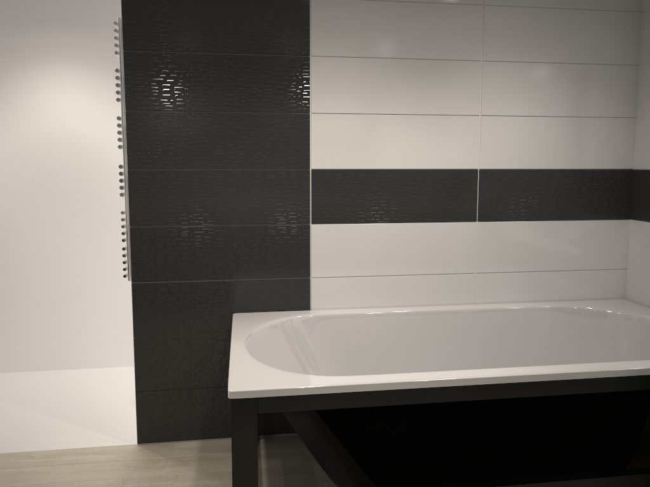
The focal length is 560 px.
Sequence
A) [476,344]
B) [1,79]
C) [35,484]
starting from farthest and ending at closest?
[1,79] → [476,344] → [35,484]

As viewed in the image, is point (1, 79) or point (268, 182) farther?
point (1, 79)

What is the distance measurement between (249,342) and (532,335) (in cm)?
154

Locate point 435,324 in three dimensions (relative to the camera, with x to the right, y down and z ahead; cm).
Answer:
(57, 52, 293)

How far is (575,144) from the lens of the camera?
3.04 metres

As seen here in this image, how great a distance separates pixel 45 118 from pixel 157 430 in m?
2.21

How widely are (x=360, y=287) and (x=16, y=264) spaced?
8.01ft

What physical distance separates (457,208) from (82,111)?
2.56 meters

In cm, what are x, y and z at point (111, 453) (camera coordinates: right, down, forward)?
(-106, 114, 280)

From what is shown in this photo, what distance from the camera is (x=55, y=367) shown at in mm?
3936

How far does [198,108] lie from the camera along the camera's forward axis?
2.74m

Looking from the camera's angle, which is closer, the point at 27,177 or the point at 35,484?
the point at 35,484

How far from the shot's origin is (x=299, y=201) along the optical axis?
9.38ft

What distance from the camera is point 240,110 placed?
2770 millimetres

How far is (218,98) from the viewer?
9.02 feet

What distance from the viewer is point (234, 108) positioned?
9.07 feet

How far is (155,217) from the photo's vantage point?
2.77m

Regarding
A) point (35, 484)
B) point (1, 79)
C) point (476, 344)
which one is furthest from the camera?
point (1, 79)

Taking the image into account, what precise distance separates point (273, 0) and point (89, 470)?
7.90ft

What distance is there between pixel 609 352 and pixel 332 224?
5.19ft

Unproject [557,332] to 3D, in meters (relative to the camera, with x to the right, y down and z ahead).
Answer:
(1.25, 0.58, 3.02)

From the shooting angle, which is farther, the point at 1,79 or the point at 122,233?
the point at 1,79

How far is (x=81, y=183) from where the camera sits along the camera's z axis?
383 cm
